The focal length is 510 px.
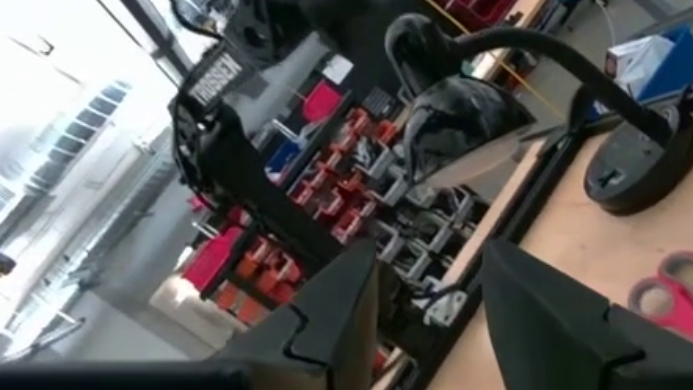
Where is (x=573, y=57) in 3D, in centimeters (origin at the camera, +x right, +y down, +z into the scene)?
(22.3, -13.6, 48.0)

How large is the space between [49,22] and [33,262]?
1.833 meters

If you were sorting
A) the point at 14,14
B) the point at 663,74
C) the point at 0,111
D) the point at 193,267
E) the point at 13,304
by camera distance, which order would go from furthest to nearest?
the point at 13,304
the point at 0,111
the point at 14,14
the point at 193,267
the point at 663,74

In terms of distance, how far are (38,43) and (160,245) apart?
6.211 ft

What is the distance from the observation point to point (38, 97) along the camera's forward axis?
11.904ft

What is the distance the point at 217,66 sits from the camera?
0.453 metres

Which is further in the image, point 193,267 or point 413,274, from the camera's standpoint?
point 193,267

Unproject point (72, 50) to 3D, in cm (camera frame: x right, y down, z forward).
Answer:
(-189.9, -100.7, 360.1)

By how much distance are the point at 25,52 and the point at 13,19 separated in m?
0.280

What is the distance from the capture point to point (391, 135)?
7.649 feet

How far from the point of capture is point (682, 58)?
2097 mm

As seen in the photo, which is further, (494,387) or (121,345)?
(121,345)

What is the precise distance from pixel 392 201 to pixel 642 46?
4.469 feet

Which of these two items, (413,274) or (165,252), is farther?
(165,252)

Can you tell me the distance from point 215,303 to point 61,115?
82.14 inches

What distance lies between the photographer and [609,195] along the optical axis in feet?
1.611

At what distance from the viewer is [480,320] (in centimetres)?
63.7

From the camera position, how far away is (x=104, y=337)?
450.7 centimetres

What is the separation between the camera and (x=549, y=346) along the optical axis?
0.233 feet

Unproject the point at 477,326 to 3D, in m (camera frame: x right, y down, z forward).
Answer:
(0.166, 0.166, 0.637)

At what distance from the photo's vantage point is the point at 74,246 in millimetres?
4297

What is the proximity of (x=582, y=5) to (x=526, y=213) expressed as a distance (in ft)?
13.864

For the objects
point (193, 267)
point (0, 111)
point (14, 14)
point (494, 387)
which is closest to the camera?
point (494, 387)
